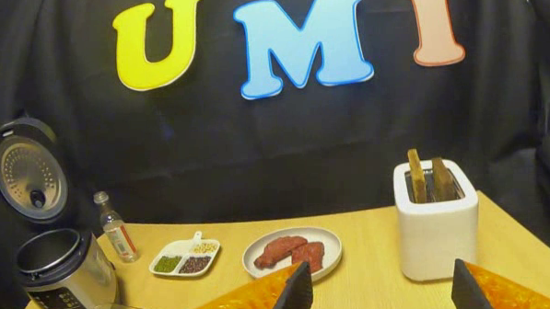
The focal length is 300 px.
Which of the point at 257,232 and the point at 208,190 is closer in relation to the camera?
the point at 257,232

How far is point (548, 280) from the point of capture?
239 mm

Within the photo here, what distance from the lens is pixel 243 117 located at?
81.0 cm

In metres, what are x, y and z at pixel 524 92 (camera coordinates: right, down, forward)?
(0.696, -0.208, 0.595)

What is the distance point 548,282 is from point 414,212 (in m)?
0.245

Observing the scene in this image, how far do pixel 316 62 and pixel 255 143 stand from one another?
29.6cm

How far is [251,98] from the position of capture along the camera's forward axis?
2.622 feet

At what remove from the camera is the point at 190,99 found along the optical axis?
81.8 cm

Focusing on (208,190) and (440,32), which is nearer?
(440,32)

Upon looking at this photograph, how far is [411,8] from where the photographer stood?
0.673m

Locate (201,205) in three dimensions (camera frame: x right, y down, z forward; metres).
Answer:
(-0.239, 0.175, 0.885)

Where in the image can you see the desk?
(362,293)

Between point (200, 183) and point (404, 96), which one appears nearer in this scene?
point (404, 96)

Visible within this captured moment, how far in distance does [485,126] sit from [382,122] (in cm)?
33.2

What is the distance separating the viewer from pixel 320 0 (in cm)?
70.8

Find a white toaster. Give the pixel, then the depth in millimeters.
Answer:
(436, 234), 335 millimeters

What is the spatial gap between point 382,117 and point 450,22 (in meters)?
0.389

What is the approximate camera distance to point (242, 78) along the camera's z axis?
0.789 meters

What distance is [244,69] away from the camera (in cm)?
78.3
